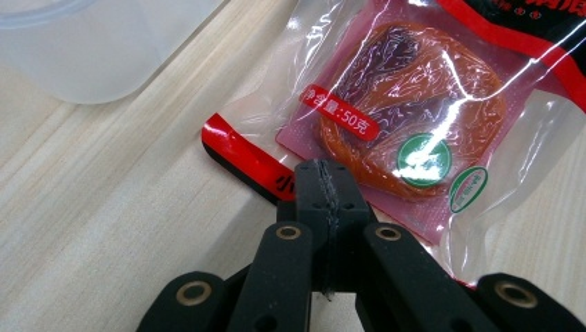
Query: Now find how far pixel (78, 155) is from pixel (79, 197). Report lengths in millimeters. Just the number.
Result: 16
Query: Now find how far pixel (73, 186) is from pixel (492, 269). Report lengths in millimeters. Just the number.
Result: 159
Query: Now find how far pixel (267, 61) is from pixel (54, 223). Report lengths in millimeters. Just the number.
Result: 101
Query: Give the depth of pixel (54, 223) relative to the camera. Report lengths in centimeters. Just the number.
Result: 10.0
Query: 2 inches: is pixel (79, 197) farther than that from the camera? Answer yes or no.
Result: Yes
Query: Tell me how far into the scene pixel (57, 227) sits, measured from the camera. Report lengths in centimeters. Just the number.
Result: 10.0
